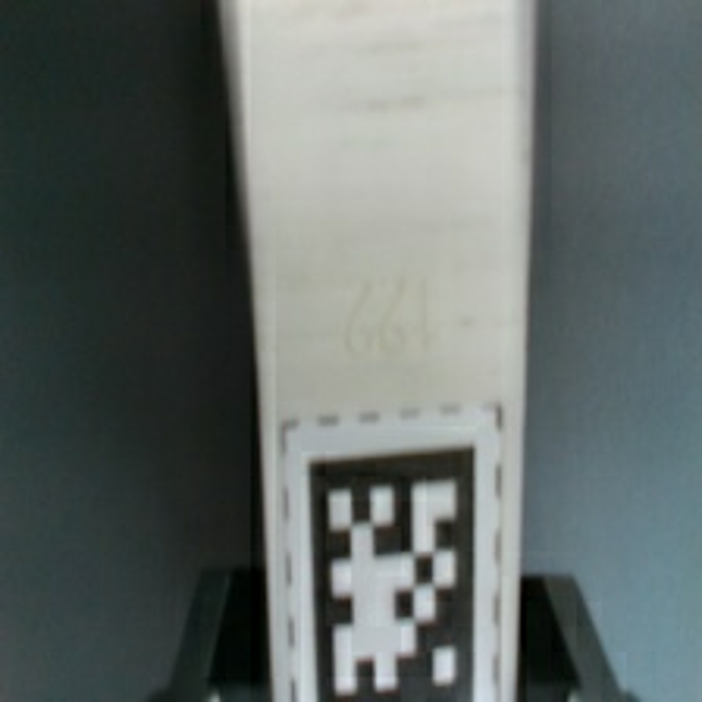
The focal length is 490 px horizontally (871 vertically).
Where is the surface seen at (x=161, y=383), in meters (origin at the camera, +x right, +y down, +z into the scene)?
(-0.037, 0.004, 0.094)

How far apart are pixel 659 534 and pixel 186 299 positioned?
96 mm

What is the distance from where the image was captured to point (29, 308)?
3.60 inches

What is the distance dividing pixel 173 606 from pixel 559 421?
3.12 inches

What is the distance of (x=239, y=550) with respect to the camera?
0.099 m

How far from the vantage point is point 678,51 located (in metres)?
0.088

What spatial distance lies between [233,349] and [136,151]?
26 mm

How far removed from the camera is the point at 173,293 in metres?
0.092

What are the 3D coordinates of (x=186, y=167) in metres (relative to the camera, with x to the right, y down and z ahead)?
(-0.030, -0.018, 0.089)

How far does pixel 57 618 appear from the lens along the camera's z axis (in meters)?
0.100

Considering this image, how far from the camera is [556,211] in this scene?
9.0 cm

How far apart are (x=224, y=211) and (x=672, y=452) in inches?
3.54

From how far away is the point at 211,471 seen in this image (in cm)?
9.7

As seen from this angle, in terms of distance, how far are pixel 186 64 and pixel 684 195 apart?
0.091m

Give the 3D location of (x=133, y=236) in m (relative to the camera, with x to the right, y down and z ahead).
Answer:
(-0.040, -0.011, 0.090)

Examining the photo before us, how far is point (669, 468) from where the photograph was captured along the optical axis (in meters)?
0.098

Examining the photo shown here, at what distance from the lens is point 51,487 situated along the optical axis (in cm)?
9.6
